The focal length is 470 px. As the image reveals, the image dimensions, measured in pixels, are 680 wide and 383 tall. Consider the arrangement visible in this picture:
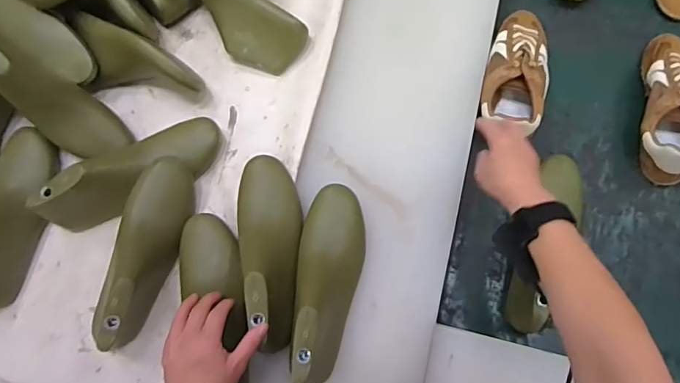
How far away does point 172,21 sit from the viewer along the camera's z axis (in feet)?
2.454

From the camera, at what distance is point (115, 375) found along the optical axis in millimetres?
612

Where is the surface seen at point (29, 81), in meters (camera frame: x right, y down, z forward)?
(-0.390, -0.138, 0.617)

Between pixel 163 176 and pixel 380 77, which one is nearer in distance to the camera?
pixel 163 176

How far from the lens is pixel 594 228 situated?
658mm

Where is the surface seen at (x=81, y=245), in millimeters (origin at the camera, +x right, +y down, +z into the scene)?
(-359, 76, 673)

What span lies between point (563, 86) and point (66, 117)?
28.51 inches

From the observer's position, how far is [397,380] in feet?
1.884

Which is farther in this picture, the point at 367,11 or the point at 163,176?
the point at 367,11

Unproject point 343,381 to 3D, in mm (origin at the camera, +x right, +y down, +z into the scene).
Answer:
(5, 238, 585)

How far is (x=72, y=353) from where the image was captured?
0.624m

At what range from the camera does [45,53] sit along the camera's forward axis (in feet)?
2.403

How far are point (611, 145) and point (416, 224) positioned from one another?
1.068ft

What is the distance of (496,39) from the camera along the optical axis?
699 mm

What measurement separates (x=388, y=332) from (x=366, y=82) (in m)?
0.358

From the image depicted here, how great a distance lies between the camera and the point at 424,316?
592 mm

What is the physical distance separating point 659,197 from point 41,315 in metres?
0.875

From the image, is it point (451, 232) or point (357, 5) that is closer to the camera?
point (451, 232)

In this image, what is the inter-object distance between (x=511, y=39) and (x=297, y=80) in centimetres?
32.0

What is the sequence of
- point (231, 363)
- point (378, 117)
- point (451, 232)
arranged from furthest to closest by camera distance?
point (378, 117) > point (451, 232) > point (231, 363)

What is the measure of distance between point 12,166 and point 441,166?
0.607 m

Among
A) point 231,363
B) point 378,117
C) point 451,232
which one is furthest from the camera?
point 378,117

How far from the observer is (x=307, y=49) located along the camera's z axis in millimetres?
718
